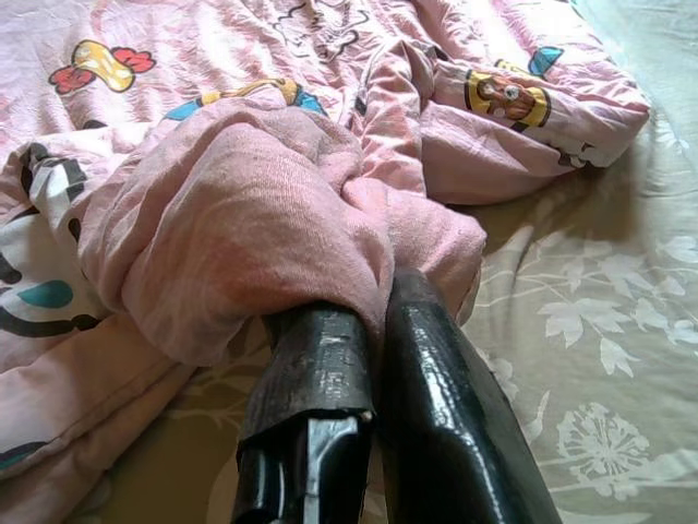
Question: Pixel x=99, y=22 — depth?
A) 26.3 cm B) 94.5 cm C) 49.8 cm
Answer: C

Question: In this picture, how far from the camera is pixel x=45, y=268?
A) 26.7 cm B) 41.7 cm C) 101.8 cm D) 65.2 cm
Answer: A

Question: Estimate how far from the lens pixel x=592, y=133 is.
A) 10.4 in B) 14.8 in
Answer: B

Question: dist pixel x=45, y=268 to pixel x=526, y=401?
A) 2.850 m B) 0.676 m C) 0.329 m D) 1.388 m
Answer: C

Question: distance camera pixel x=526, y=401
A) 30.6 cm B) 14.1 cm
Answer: A

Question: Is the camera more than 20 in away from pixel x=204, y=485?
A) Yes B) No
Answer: B

